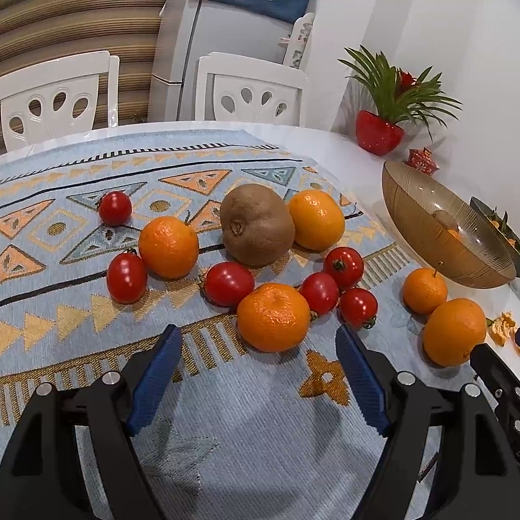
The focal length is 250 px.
If the camera swivels sideways, in which direction, left or right, does the red potted plant get centred before it is lost?
A) right
B) left
=> A
If I put my fingers on the right side of the red potted plant, from the camera's view, are they between the red potted plant and the mandarin @ [274, 316]?
A) no
B) yes
=> A
In a depth map where nearer surfaces are rendered brighter, which of the mandarin @ [274, 316] or the red potted plant would appear brighter?
A) the mandarin
B) the red potted plant
=> A
If a grayscale depth render shows close things white and distant things black, which would be blacker, the red potted plant or the mandarin @ [274, 316]?
A) the mandarin
B) the red potted plant
=> B
